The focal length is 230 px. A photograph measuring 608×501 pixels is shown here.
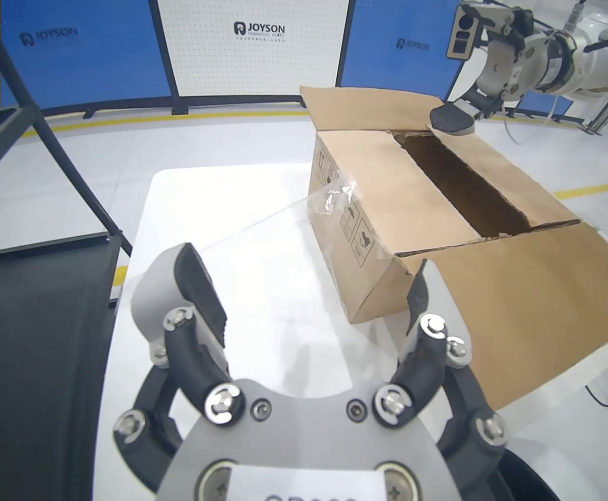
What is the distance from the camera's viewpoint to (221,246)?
380mm

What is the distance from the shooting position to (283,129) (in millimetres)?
1910

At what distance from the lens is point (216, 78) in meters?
1.838

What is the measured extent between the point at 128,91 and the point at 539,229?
2570 millimetres

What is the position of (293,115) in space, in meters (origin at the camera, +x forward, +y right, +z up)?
(2.098, -0.153, 1.273)

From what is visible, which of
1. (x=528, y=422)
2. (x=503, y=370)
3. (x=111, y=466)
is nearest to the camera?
(x=503, y=370)

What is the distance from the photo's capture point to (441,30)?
2001 millimetres

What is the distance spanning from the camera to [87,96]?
5.279 ft

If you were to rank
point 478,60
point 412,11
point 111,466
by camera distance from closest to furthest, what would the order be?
point 111,466 → point 412,11 → point 478,60

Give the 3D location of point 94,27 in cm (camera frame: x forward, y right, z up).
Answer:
(132.8, -146.7, 152.5)

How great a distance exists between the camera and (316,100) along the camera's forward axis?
0.347m

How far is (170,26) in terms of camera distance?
1.489 m

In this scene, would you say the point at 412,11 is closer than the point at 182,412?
No

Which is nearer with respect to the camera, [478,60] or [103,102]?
[103,102]

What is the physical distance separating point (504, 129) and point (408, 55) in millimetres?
1564

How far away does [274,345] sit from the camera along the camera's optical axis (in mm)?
296

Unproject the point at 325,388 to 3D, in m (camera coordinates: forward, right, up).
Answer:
(0.272, 0.019, -0.169)

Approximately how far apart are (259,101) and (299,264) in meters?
2.272

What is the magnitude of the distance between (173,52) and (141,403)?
241.1cm

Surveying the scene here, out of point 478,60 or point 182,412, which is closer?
point 182,412

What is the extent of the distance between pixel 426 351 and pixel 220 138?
2.016 m

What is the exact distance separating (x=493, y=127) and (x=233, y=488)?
146.04 inches

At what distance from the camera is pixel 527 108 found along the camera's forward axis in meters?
2.973
